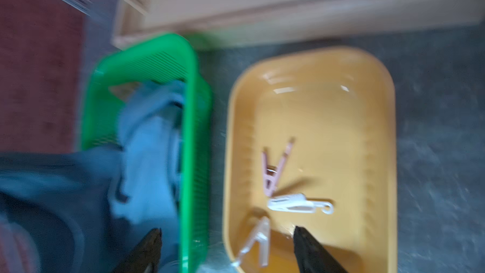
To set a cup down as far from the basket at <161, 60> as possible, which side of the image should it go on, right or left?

right

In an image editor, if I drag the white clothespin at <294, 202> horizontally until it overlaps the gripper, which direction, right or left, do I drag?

left

